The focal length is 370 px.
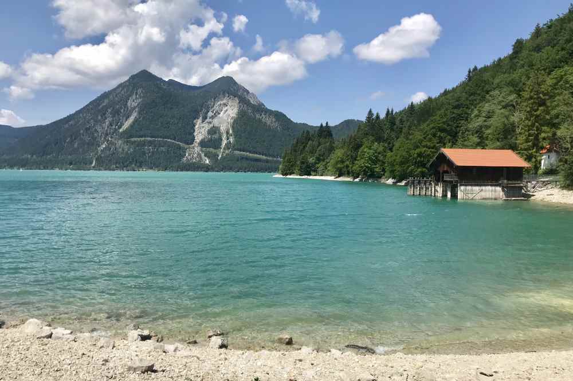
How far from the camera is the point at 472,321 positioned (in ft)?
40.6

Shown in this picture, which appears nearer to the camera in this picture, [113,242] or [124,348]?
[124,348]

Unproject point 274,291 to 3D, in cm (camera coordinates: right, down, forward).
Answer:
(-50, 414, 1524)

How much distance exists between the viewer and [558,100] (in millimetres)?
67312

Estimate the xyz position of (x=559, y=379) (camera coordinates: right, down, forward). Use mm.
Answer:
(5743, 3971, 7836)

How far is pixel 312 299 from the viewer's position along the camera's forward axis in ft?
47.0

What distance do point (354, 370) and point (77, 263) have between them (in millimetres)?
17154

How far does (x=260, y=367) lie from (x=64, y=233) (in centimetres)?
2590

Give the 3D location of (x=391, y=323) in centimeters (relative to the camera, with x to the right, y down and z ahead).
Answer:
(342, 435, 1217)

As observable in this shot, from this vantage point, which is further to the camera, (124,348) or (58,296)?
(58,296)

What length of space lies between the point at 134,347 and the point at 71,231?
79.4ft

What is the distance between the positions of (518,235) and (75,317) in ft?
97.9

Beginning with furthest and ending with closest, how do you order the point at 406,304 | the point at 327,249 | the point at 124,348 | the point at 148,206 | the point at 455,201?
the point at 455,201
the point at 148,206
the point at 327,249
the point at 406,304
the point at 124,348

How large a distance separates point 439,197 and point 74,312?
212 ft

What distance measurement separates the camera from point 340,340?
11.0 meters

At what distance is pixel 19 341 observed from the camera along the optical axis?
929 cm

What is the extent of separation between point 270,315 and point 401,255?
38.7 feet

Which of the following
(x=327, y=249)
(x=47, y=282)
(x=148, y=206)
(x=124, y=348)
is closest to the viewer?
(x=124, y=348)

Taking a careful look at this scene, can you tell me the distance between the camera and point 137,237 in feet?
88.6

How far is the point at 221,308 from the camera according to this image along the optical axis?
13477mm

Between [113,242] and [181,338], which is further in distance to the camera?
[113,242]

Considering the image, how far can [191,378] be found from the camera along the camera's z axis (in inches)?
296

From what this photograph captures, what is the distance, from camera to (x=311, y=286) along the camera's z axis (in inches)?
628
